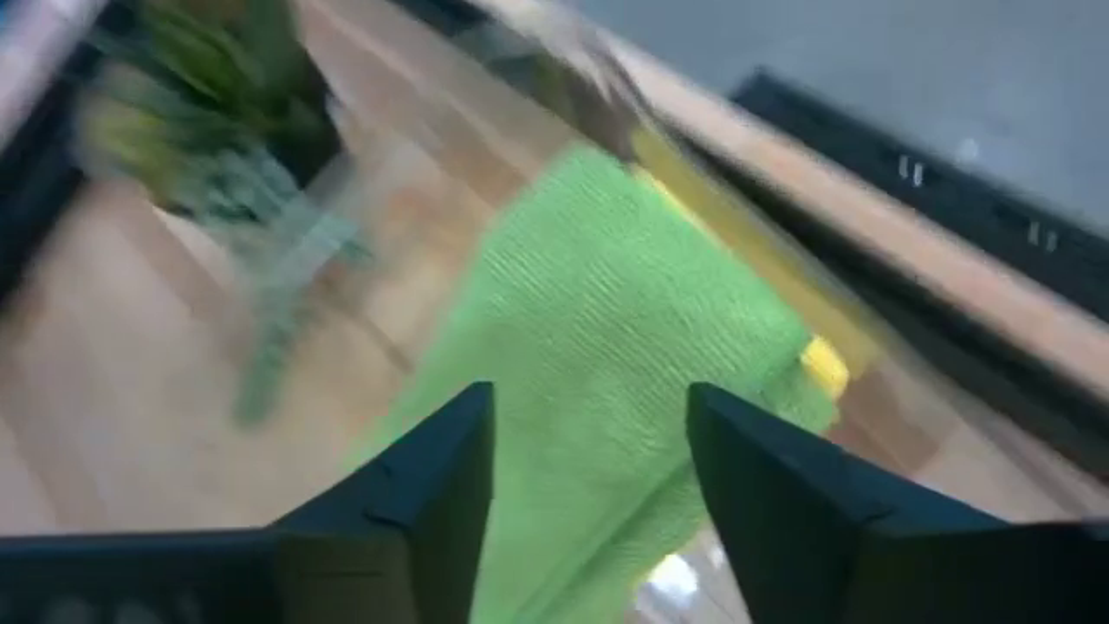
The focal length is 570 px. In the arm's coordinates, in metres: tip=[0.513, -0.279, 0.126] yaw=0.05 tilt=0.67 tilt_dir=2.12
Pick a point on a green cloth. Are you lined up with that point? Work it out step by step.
Green cloth: pixel (610, 311)
Going straight down, the gripper lands at: (653, 415)
Offset right in the image ~ -0.010 m
Offset up in the image ~ 0.029 m
Image right, in the arm's axes = (cos(yaw), sin(yaw)) = (cos(0.05), sin(0.05)) = (0.999, 0.050)
Image up, in the arm's axes = (-sin(yaw), cos(yaw)) = (-0.050, 0.999)
Move = offset right * image right + offset up * image up = -0.010 * (0.999, 0.050) + 0.029 * (-0.050, 0.999) = (-0.011, 0.028) m
Goal = tip + move = (0.513, -0.279) + (-0.011, 0.028) = (0.502, -0.251) m
Length of the move = sqrt((-0.011)**2 + 0.028**2) = 0.030 m
Lined up (within 0.02 m)? 0.030 >= 0.02, so no
